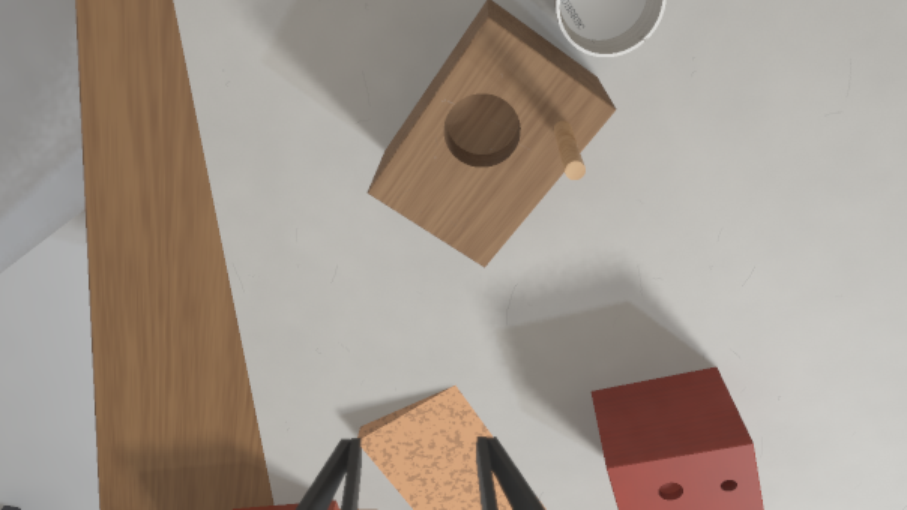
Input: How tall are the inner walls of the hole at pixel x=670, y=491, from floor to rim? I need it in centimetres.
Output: About 0.4 cm.
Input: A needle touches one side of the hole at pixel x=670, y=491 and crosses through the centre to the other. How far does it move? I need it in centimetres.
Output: About 1.2 cm.
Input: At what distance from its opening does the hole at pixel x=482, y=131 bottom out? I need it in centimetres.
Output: About 1.5 cm.
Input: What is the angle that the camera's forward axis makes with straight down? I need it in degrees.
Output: About 28 degrees.
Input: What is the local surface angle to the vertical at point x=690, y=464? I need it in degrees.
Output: About 90 degrees.
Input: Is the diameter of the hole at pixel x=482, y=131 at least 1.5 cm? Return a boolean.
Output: True
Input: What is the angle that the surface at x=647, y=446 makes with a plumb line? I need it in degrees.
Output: About 0 degrees.
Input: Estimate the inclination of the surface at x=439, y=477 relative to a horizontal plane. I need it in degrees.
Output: About 11 degrees.
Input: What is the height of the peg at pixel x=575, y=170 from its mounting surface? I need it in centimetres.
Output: About 4.3 cm.
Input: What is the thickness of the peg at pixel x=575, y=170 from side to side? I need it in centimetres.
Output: About 0.6 cm.
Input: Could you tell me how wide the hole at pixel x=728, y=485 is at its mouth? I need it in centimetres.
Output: About 0.8 cm.
